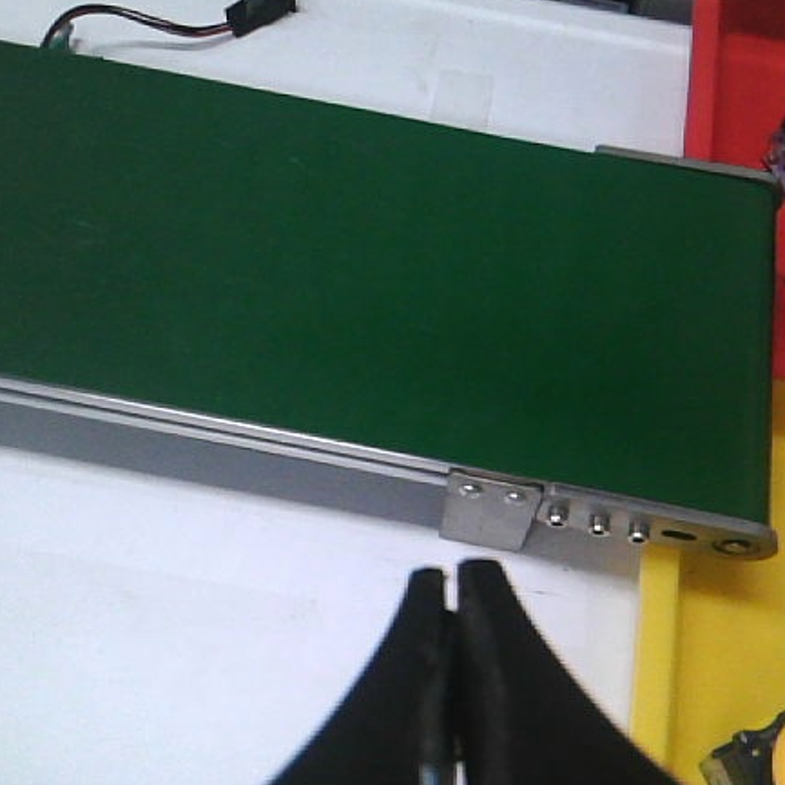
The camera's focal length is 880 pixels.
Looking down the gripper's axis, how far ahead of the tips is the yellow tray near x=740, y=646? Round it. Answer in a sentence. Along the tool axis, the yellow tray near x=740, y=646 sits beyond the tool tip by 19 centimetres.
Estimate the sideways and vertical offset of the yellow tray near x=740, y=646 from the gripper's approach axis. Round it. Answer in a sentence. The sideways and vertical offset from the gripper's axis to the yellow tray near x=740, y=646 is 11 centimetres to the right and 14 centimetres down.
